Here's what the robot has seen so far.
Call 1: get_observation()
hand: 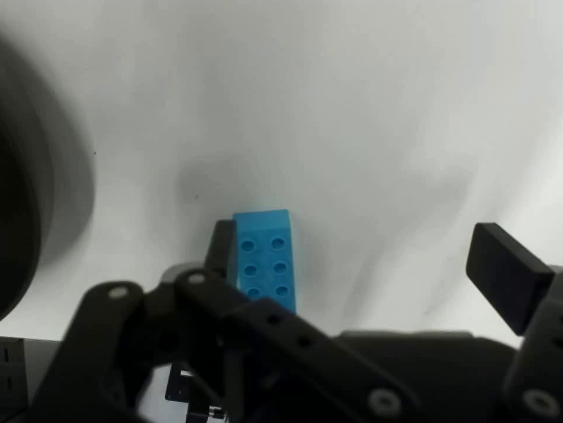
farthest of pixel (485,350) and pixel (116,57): pixel (116,57)
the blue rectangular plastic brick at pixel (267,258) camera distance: 8.3 in
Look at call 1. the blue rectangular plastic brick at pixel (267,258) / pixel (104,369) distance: 5.3 in
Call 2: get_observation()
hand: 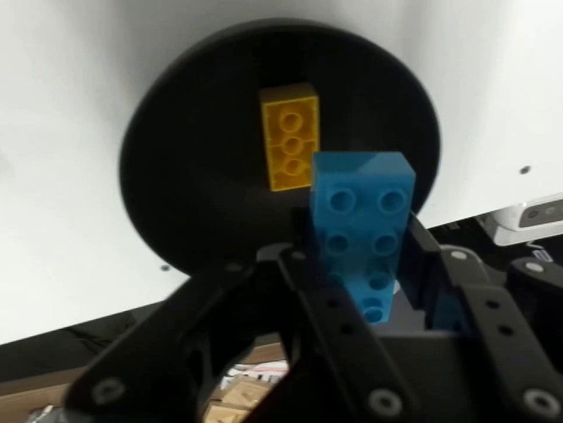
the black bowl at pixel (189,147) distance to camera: 10.3 in
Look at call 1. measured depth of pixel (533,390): 2.8 in
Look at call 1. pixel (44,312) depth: 10.5 in
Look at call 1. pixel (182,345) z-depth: 4.5 in
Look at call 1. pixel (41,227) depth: 6.5 in
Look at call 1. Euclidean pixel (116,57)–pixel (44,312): 6.5 in
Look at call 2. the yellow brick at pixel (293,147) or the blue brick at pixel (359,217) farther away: the yellow brick
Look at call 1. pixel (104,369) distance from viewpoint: 3.2 in
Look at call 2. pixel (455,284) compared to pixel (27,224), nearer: pixel (455,284)
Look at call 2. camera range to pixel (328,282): 4.2 in
